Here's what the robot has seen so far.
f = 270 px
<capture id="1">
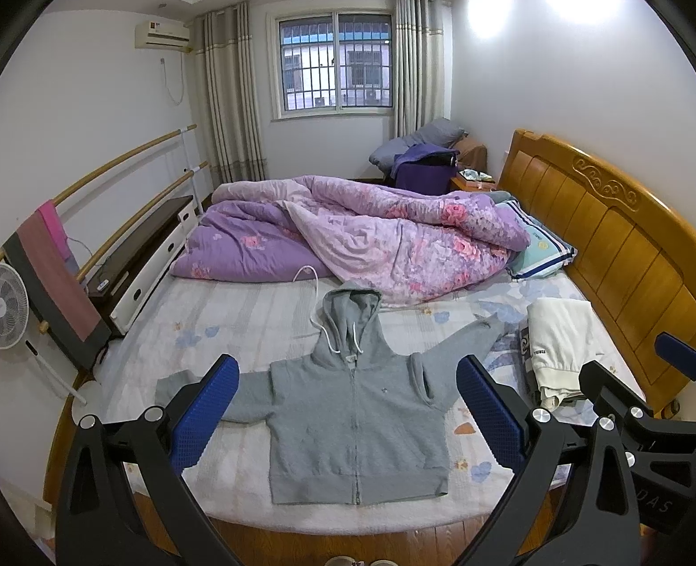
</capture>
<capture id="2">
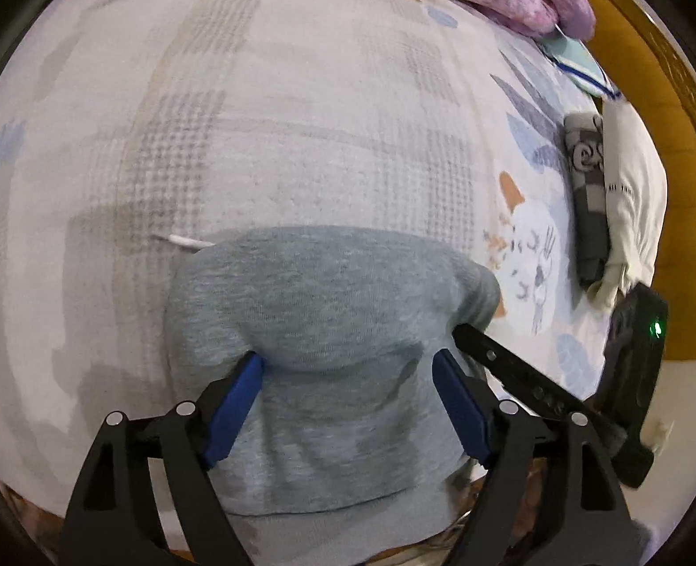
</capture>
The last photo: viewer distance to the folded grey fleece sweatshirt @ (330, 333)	0.14 m
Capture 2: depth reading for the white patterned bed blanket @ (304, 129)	0.17 m
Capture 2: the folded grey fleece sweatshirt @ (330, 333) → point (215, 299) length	0.06 m
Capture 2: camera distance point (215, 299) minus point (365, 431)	-0.03 m
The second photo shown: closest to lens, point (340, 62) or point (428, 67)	point (340, 62)
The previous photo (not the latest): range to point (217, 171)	3.52 m
